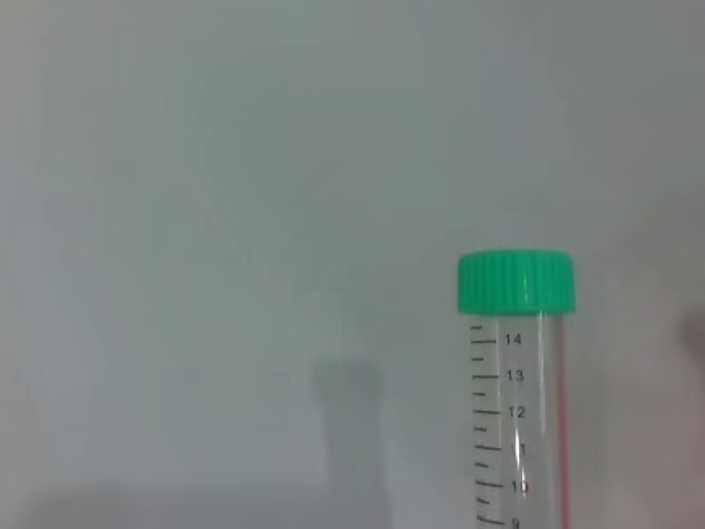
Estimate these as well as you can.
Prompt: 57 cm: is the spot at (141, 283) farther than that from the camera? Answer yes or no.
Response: No

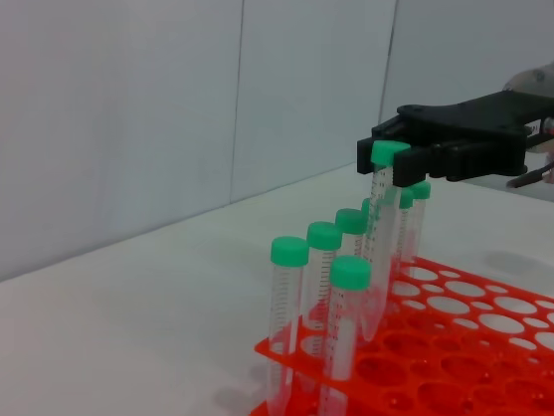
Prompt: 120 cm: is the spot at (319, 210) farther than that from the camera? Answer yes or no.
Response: No

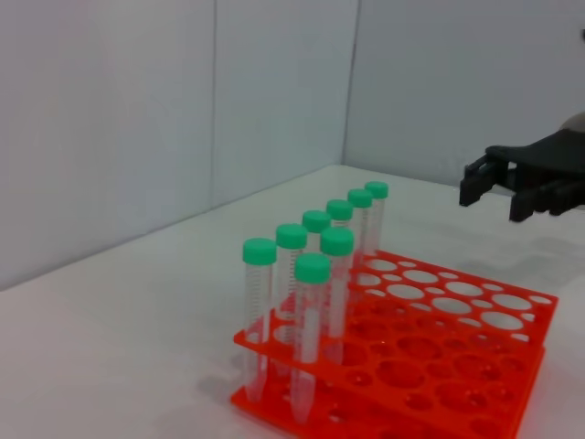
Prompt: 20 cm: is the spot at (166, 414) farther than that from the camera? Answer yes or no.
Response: Yes

